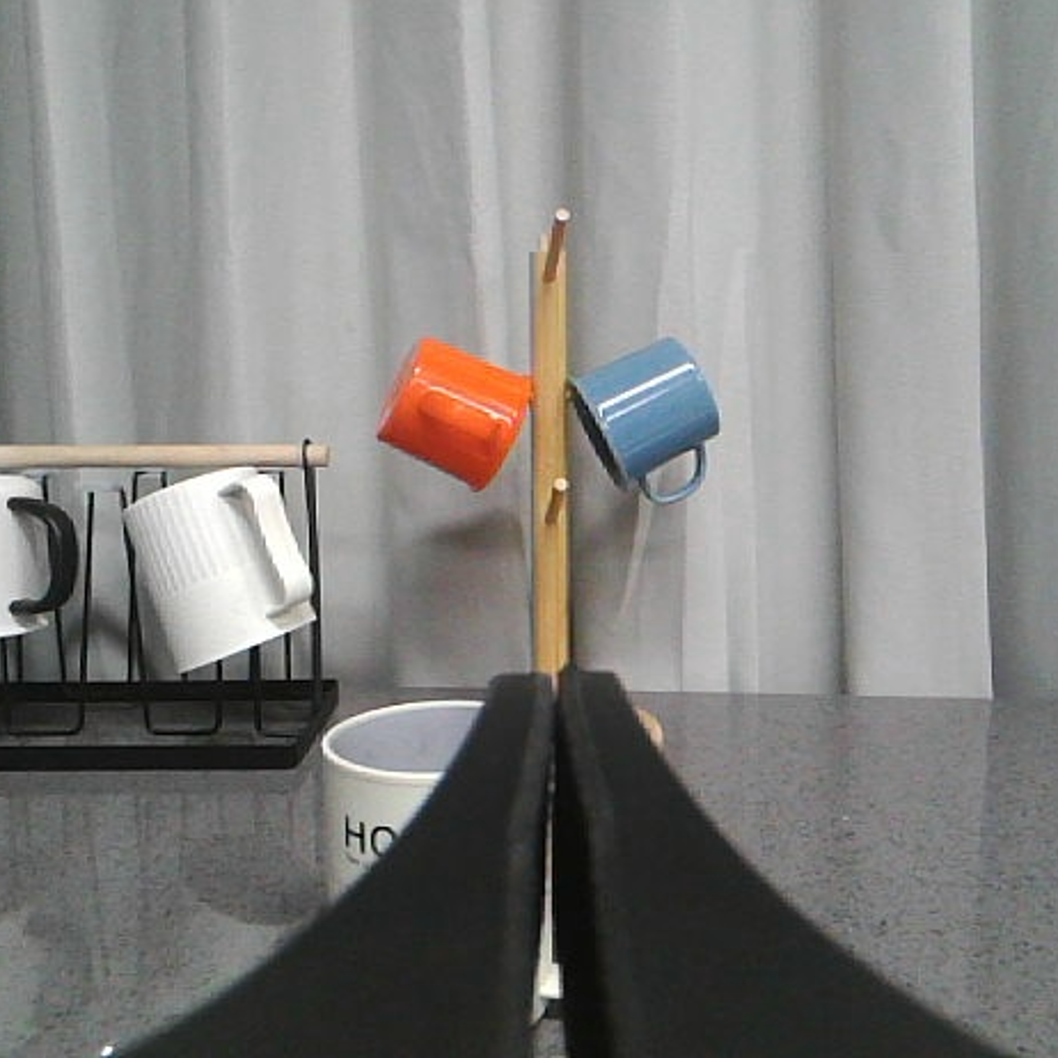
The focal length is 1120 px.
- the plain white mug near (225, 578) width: 8.7 centimeters.
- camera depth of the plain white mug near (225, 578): 63.0 centimeters.
